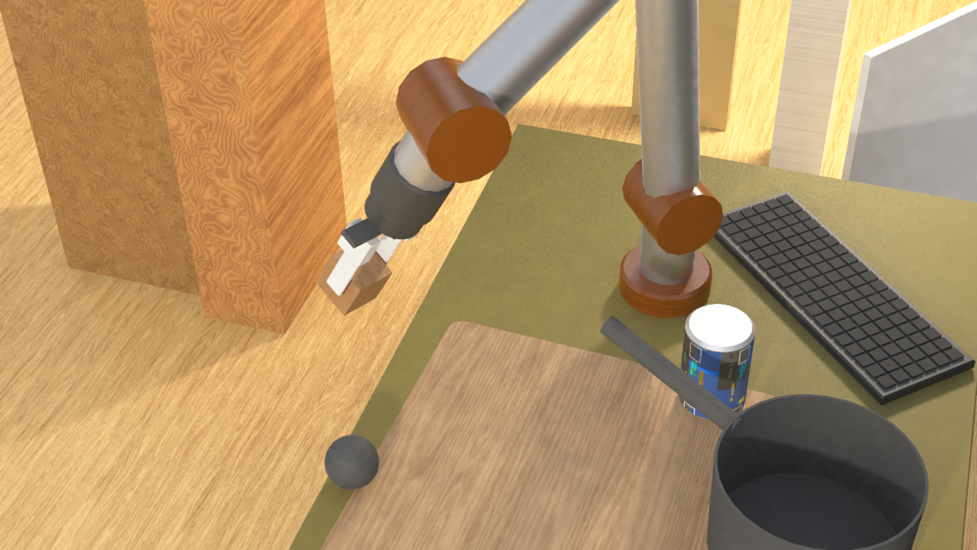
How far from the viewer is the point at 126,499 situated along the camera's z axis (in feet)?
7.93

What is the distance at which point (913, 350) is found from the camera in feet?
5.31

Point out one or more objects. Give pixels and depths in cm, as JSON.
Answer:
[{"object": "pot", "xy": [799, 468], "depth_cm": 149.3}, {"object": "can", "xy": [718, 354], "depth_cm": 149.4}]

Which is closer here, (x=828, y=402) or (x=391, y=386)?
(x=828, y=402)

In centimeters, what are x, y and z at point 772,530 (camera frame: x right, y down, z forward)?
(28.5, 25.7, 144.0)

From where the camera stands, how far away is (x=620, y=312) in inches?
66.91

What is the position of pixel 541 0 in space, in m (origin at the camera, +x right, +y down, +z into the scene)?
(0.050, -0.258, 1.344)

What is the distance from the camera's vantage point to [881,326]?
1649 millimetres

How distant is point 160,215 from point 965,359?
1.60m

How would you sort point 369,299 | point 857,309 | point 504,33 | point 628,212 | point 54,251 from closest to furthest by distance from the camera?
point 504,33 → point 369,299 → point 857,309 → point 628,212 → point 54,251

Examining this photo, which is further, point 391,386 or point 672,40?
point 391,386

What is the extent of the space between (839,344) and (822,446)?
0.20 m

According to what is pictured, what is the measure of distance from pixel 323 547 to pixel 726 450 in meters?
0.41

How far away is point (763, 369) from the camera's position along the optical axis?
1622mm

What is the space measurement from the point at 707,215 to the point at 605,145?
37.5 cm

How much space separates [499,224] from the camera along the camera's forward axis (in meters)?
1.83

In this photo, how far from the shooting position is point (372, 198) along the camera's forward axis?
1416 millimetres

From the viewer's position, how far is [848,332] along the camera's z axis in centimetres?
164.2
